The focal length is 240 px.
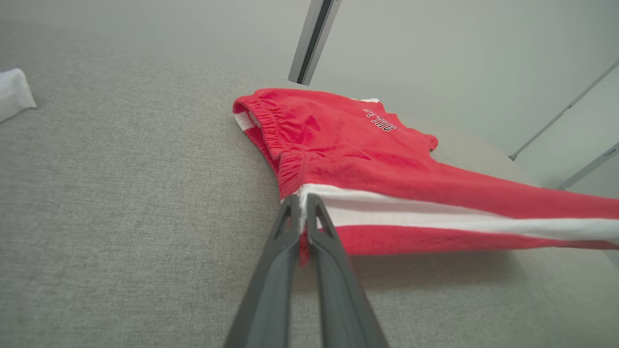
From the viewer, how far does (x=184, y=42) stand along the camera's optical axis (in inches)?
23.79

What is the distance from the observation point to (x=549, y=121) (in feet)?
3.095

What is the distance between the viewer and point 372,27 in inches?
24.98

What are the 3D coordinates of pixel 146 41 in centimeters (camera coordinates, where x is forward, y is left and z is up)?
(58.2, 41.6, 36.6)

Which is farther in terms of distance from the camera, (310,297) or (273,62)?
(273,62)

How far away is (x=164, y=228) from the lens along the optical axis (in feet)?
0.504

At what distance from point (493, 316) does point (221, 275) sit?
23.1 cm

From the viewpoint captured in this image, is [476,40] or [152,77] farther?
[476,40]

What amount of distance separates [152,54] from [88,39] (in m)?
0.080

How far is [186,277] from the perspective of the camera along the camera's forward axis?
14.2 centimetres

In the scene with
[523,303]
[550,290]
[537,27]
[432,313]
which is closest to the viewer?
[432,313]

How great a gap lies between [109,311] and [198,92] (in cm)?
23.0

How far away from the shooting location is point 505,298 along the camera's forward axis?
0.721ft

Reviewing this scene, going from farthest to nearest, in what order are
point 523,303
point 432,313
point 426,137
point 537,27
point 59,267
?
point 537,27 → point 426,137 → point 523,303 → point 432,313 → point 59,267

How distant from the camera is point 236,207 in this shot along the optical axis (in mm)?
182

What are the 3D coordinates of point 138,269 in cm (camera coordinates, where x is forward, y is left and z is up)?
(13.5, 10.0, -4.9)

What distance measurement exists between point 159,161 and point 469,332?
28.2 cm

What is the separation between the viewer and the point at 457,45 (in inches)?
27.14

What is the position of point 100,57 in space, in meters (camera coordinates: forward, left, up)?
(0.262, 0.243, 0.148)

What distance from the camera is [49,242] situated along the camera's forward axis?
12.7 centimetres

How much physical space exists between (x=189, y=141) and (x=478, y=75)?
0.928m

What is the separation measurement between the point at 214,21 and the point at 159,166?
57.6 cm

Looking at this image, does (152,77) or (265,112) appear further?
(152,77)
